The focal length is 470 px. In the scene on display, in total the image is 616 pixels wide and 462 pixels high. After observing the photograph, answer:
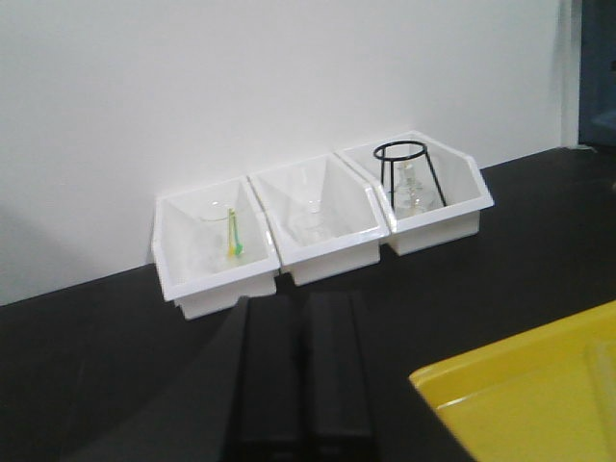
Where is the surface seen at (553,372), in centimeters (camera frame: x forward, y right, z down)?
(46.0, 24.7, 15.5)

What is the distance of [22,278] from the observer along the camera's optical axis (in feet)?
2.544

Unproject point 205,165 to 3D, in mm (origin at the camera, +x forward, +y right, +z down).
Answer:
(783, -150, -76)

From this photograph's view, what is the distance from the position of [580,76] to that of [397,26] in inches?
14.88

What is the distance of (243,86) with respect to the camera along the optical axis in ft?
2.460

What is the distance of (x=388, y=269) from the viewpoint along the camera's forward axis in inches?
26.32

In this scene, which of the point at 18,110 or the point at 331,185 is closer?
the point at 18,110

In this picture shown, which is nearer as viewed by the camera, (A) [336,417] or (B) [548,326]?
(A) [336,417]

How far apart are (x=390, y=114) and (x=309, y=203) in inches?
8.31

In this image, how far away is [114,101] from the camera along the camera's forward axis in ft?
2.332

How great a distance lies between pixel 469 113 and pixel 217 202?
0.483 metres

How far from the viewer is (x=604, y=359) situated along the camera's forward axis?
462 millimetres

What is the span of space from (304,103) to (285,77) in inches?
2.11

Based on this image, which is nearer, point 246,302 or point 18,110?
point 246,302

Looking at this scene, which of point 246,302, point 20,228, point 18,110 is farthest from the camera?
point 20,228

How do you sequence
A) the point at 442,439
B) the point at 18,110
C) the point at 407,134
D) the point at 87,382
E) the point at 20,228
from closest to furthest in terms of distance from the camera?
1. the point at 442,439
2. the point at 87,382
3. the point at 18,110
4. the point at 20,228
5. the point at 407,134

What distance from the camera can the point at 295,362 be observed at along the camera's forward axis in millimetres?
92

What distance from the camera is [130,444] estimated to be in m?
0.066

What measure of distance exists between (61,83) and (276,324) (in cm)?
70.0

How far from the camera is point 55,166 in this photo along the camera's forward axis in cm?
72.4

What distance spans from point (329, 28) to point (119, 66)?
323 mm

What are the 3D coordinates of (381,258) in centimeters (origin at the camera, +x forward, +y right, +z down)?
(70.0, 12.5, 7.0)

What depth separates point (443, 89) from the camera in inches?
33.12
